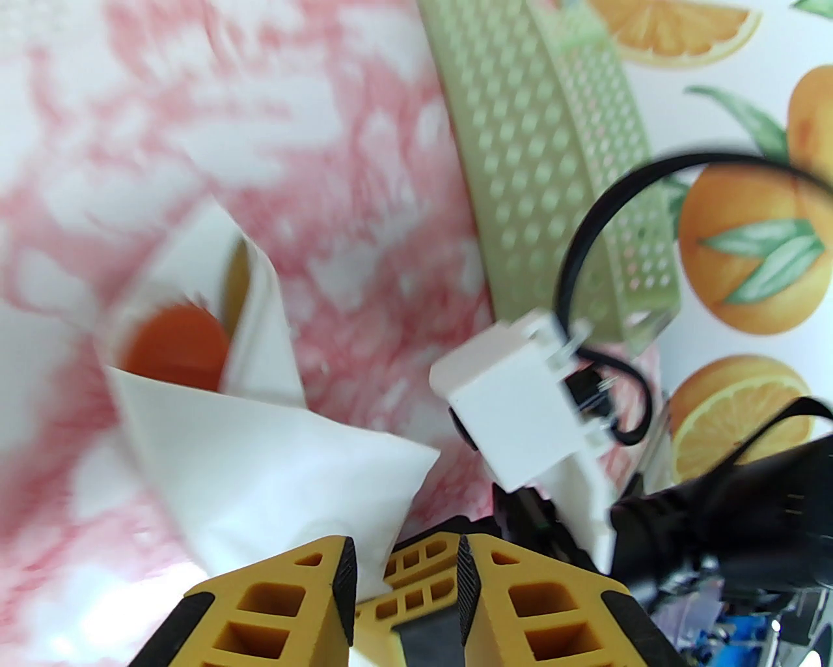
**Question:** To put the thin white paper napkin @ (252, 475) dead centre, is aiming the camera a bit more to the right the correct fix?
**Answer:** No

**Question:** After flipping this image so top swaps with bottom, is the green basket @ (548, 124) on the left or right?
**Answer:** Right

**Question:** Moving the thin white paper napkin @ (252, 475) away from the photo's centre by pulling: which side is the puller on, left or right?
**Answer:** Left

